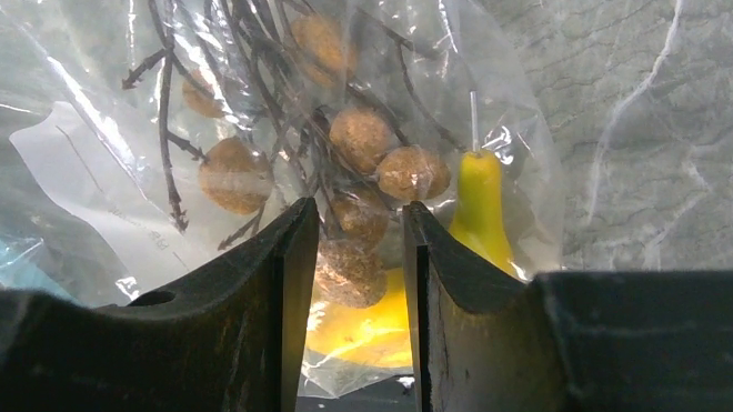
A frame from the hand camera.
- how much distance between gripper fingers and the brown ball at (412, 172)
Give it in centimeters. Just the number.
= 2
